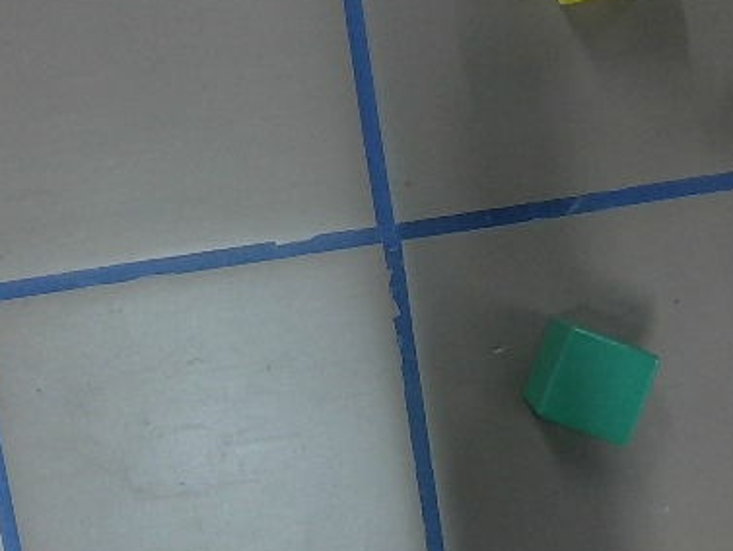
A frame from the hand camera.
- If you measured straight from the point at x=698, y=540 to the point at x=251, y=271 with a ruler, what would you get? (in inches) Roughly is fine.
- 12 in
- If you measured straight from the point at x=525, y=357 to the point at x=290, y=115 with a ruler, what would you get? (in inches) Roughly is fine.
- 7 in
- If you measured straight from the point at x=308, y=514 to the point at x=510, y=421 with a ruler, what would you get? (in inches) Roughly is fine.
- 5 in
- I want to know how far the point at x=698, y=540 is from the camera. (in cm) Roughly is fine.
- 52 cm
